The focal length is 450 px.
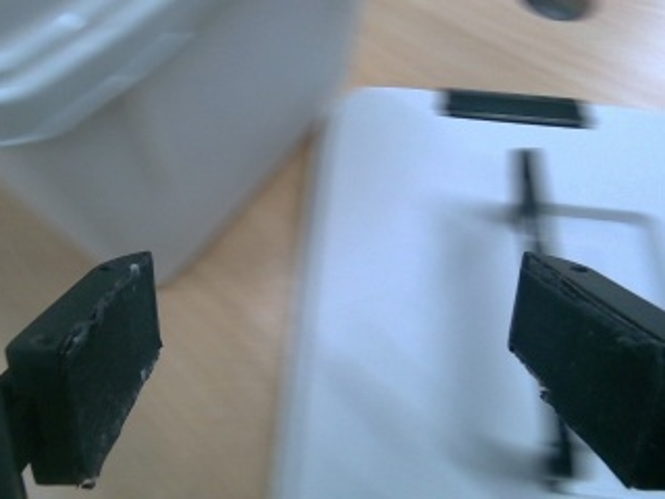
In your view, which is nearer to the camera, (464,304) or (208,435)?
(208,435)

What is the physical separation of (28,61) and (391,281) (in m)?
0.157

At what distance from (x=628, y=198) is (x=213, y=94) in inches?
8.27

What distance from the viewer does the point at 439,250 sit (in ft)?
0.707

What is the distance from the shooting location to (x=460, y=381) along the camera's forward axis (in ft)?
0.624

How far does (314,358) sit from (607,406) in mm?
127

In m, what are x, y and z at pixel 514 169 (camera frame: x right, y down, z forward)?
(0.092, -0.041, 0.238)

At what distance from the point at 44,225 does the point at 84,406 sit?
18.2cm

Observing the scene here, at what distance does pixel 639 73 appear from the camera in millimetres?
278

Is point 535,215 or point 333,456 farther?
point 535,215

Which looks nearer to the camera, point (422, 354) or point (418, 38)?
point (422, 354)

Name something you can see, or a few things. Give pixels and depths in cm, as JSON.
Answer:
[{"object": "bin", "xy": [113, 125], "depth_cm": 12.1}, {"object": "lid", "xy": [479, 271], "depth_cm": 21.4}]

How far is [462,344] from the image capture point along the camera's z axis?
0.197 metres

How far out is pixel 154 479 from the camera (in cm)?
16.8

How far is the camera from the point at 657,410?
6.8 centimetres

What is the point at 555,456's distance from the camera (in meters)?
0.177

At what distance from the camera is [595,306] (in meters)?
0.080

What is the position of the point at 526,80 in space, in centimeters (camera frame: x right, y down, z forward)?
(11.2, -9.8, 27.1)
